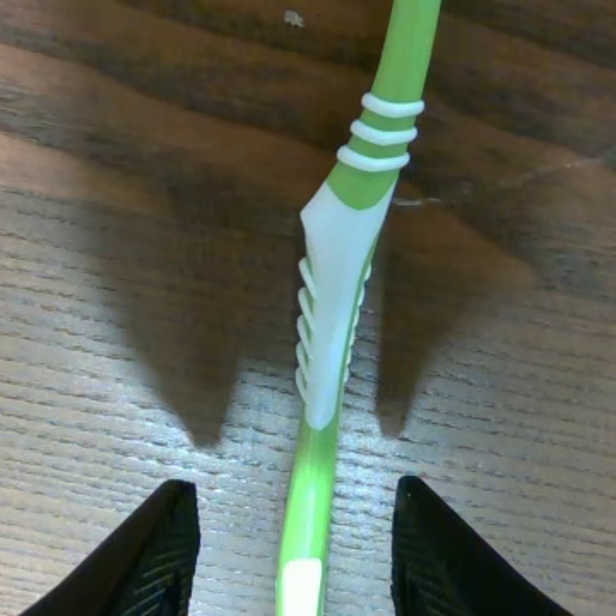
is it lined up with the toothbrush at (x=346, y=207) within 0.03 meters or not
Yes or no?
No.
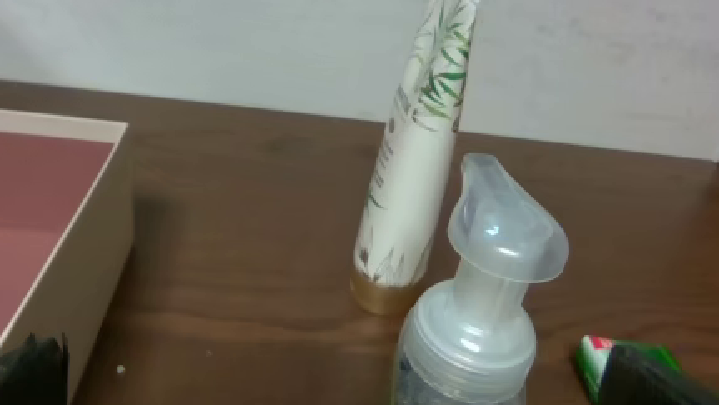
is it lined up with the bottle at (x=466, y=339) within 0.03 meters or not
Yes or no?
No.
